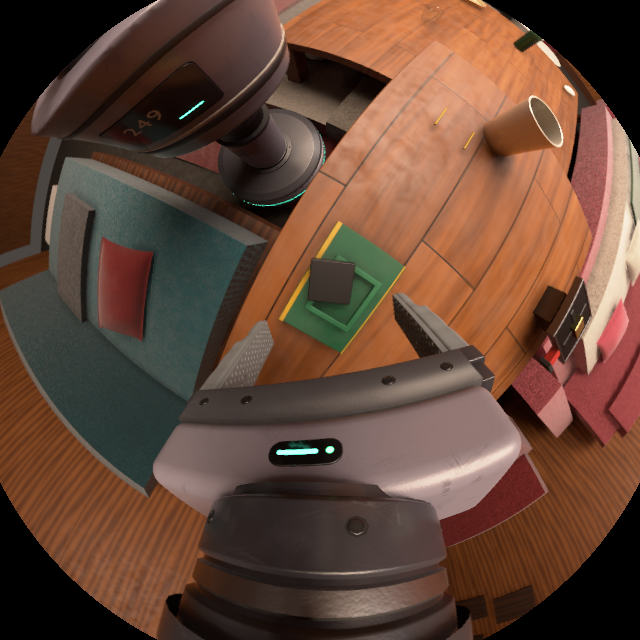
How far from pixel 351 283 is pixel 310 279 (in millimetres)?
48

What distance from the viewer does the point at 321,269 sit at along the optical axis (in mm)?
245

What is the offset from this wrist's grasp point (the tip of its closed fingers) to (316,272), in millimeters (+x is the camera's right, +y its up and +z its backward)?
(-13, 55, -61)

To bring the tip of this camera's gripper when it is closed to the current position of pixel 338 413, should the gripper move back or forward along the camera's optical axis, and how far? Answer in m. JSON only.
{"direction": "back", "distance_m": 0.127}

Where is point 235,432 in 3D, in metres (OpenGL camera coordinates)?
(-0.026, -0.034, -0.056)

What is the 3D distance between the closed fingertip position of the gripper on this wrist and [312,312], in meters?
0.094

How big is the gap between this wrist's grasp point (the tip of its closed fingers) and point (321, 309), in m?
0.099

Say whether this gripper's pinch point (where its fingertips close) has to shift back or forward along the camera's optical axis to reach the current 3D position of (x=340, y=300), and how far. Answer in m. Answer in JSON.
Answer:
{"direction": "forward", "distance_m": 0.073}

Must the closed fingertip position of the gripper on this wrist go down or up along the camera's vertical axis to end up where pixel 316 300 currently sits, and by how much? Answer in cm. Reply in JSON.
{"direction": "up", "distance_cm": 2.3}

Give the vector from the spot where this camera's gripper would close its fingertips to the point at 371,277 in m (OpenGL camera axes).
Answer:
(0.054, 0.052, -0.070)

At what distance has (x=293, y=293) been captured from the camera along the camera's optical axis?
10.90 inches

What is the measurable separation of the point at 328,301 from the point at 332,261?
49mm

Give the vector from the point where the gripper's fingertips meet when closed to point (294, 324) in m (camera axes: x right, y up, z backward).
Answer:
(-0.044, -0.006, -0.108)

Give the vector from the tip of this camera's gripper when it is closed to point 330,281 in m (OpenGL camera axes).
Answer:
(0.003, 0.045, -0.064)

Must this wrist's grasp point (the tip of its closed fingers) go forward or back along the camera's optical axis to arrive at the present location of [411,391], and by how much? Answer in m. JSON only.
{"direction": "back", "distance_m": 0.128}

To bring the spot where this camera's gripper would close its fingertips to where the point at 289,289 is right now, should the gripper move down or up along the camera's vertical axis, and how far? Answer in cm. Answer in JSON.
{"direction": "up", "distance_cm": 4.1}

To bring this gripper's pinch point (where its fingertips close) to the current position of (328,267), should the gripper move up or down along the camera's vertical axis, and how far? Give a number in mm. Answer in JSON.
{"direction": "up", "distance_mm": 60}

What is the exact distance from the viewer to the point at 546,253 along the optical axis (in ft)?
0.750

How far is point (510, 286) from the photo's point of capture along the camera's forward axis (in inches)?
10.33

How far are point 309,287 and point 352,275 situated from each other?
53 millimetres
